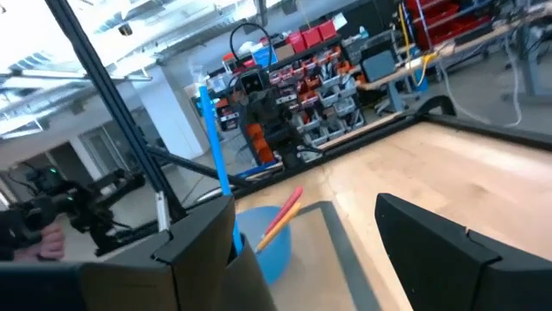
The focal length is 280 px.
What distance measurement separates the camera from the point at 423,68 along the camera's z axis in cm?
204.9

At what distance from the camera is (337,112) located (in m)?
2.323

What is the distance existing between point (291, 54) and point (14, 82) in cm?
419.1

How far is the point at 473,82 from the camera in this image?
364.1 centimetres

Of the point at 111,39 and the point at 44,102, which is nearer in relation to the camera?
the point at 111,39

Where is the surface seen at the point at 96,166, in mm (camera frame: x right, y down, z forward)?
(-3124, 156, 4781)

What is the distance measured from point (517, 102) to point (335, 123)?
1742 mm

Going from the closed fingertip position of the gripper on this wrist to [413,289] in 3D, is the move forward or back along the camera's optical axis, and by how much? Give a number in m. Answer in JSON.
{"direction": "back", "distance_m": 0.027}

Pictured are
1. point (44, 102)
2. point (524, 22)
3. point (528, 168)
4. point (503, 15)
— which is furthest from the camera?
point (44, 102)

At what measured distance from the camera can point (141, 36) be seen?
4265 millimetres

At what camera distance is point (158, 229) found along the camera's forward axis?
81.4cm

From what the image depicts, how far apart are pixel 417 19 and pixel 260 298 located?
497.7 cm

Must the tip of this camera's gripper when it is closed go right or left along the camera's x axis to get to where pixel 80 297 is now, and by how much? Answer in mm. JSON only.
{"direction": "left", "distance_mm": 36}

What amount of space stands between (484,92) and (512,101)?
2.040ft

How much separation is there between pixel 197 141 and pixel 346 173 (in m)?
4.953

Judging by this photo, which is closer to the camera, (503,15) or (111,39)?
(503,15)

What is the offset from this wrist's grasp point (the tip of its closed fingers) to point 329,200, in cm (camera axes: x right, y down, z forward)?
(9.2, 6.8, 44.3)

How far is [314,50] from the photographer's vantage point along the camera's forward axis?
7.306ft

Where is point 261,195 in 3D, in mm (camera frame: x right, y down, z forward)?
(-41, 101, 735)

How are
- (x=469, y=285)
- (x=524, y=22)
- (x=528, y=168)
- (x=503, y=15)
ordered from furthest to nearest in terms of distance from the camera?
1. (x=503, y=15)
2. (x=524, y=22)
3. (x=528, y=168)
4. (x=469, y=285)

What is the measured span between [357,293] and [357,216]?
161 mm

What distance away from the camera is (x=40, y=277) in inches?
1.38

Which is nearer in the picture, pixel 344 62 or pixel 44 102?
pixel 344 62

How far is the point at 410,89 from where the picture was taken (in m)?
3.891

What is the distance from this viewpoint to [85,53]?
685 mm

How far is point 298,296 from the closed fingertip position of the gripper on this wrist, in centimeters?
28.7

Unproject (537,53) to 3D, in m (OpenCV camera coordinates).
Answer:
(2.222, -0.879, 2.364)
